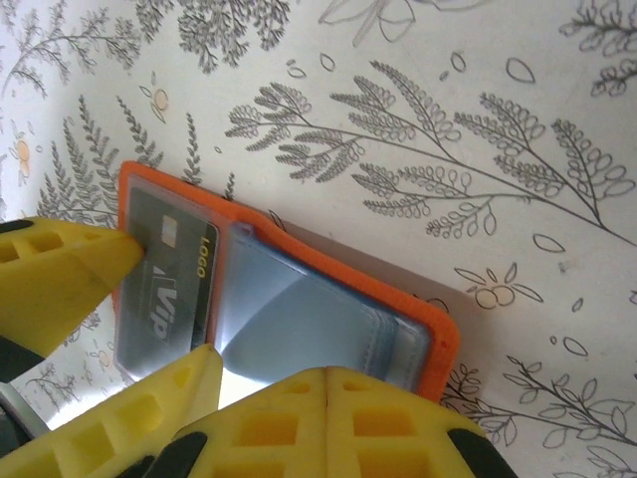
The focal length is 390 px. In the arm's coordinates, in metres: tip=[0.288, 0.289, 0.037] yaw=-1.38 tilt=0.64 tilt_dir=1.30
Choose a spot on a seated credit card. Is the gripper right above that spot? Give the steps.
Seated credit card: pixel (166, 291)
Where the gripper would land: (358, 359)
Error right in the picture ≈ -0.087 m
Error up in the picture ≈ 0.006 m
Picture right, in the arm's axes = (cos(yaw), sin(yaw)) = (cos(-1.38), sin(-1.38)) = (0.190, -0.982)
Picture up, in the arm's axes = (-sin(yaw), cos(yaw)) = (0.982, 0.190)
Move = error right × picture right + error up × picture up = -0.087 × (0.190, -0.982) + 0.006 × (0.982, 0.190) = (-0.011, 0.087) m
New position = tip + move = (0.288, 0.289) + (-0.011, 0.087) = (0.277, 0.376) m
Distance to move = √((-0.011)² + 0.087²) = 0.088 m
Lined up (within 0.02 m)? 0.088 ≥ 0.02, so no
